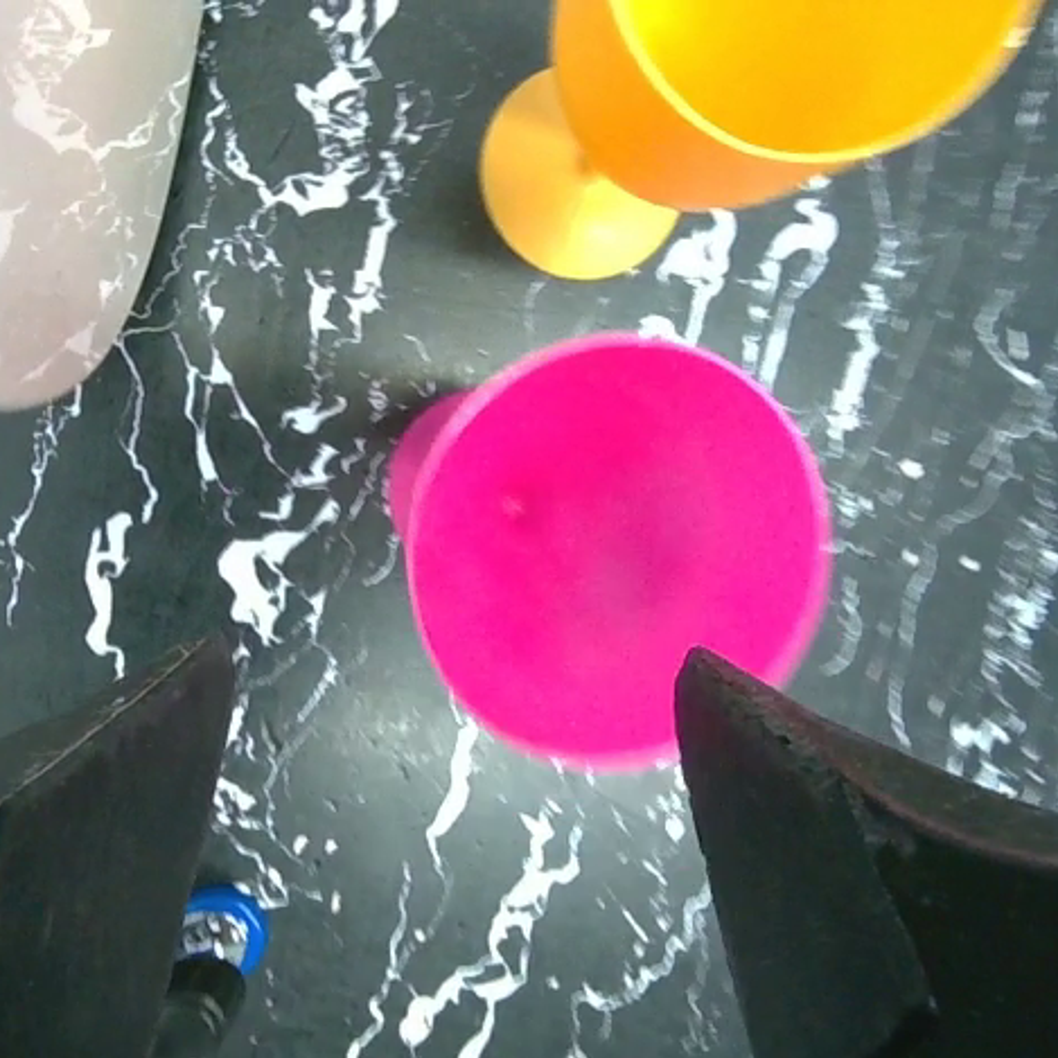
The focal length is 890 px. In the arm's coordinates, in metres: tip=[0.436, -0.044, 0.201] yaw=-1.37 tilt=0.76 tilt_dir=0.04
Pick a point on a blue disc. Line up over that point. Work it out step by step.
Blue disc: pixel (228, 901)
Going straight down, the gripper lands at: (434, 631)
Error right in the image ≈ -0.061 m
Error up in the image ≈ -0.138 m
Image right, in the arm's axes = (cos(yaw), sin(yaw)) = (cos(-1.37), sin(-1.37)) = (0.199, -0.980)
Image up, in the arm's axes = (-sin(yaw), cos(yaw)) = (0.980, 0.199)
Move = error right · image right + error up · image up = -0.061 · (0.199, -0.980) + (-0.138) · (0.980, 0.199) = (-0.147, 0.032) m
Goal = tip + move = (0.436, -0.044) + (-0.147, 0.032) = (0.289, -0.012) m
Length of the move = √((-0.147)² + 0.032²) = 0.150 m
Lined up before moving (within 0.02 m)? 0.150 ≥ 0.02, so no
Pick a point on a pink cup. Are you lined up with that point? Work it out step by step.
Pink cup: pixel (607, 508)
Going straight down, the gripper lands at: (434, 631)
Error right in the image ≈ 0.054 m
Error up in the image ≈ 0.019 m
Image right, in the arm's axes = (cos(yaw), sin(yaw)) = (cos(-1.37), sin(-1.37)) = (0.199, -0.980)
Image up, in the arm's axes = (-sin(yaw), cos(yaw)) = (0.980, 0.199)
Move = error right · image right + error up · image up = 0.054 · (0.199, -0.980) + 0.019 · (0.980, 0.199) = (0.029, -0.049) m
Goal = tip + move = (0.436, -0.044) + (0.029, -0.049) = (0.465, -0.093) m
Length of the move = √(0.029² + (-0.049)²) = 0.057 m
Lined up (within 0.02 m)? 0.057 ≥ 0.02, so no
